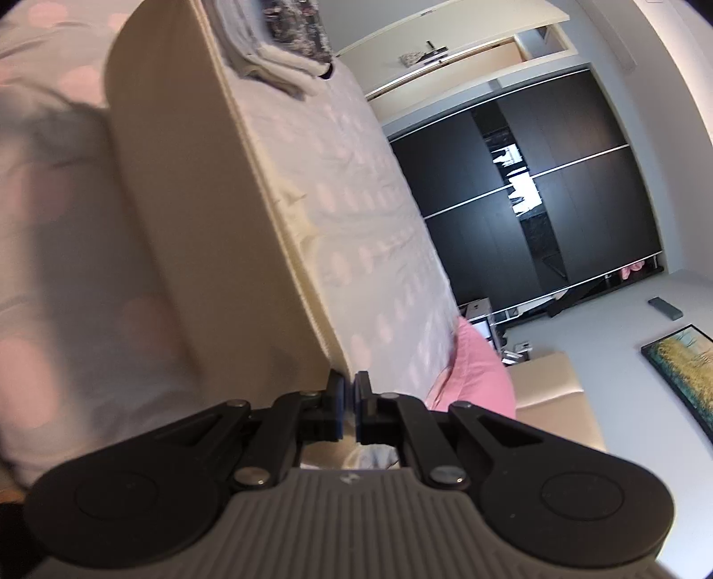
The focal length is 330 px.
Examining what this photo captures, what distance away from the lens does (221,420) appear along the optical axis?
0.079 metres

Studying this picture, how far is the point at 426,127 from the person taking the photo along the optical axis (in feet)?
7.381

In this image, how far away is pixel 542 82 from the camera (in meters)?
1.831

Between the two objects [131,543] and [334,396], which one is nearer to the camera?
[131,543]

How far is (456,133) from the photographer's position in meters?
2.192

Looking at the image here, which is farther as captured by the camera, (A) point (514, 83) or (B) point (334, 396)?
(A) point (514, 83)

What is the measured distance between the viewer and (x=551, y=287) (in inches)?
89.48

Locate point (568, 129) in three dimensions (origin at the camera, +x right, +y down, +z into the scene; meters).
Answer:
(1.599, -1.329, 1.881)

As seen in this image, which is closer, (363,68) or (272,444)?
(272,444)

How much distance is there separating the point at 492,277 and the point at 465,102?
1.363 meters

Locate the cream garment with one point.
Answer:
[214, 187]

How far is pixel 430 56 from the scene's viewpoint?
2060 millimetres

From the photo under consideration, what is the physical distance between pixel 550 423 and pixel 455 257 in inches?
61.81

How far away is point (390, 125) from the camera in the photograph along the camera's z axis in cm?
229.0

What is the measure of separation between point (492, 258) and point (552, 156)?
940 millimetres

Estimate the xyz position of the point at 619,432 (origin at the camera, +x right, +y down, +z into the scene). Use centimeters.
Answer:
(107.0, 51.6, 97.0)

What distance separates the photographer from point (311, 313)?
130 millimetres

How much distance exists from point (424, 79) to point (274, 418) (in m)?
2.860
